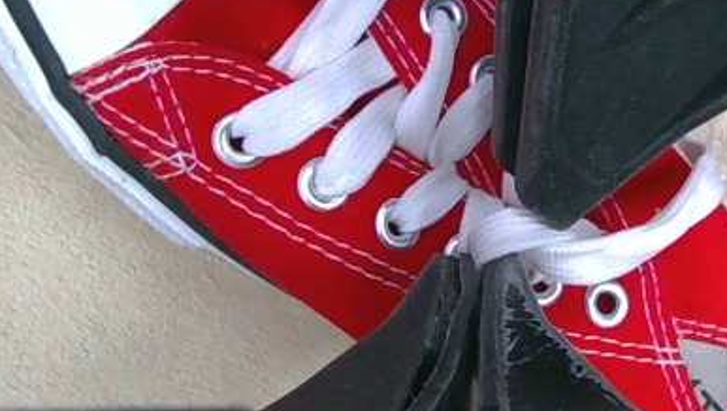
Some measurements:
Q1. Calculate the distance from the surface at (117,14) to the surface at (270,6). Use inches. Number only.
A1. 1.0

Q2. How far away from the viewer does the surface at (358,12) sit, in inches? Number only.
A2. 5.9

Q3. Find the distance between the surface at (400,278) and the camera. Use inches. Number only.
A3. 6.0

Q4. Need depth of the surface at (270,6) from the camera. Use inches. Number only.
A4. 5.9

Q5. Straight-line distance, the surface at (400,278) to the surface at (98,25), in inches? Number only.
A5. 2.6

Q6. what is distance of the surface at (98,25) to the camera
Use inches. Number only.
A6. 5.5

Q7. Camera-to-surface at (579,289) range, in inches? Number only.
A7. 6.0

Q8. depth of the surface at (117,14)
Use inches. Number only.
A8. 5.6

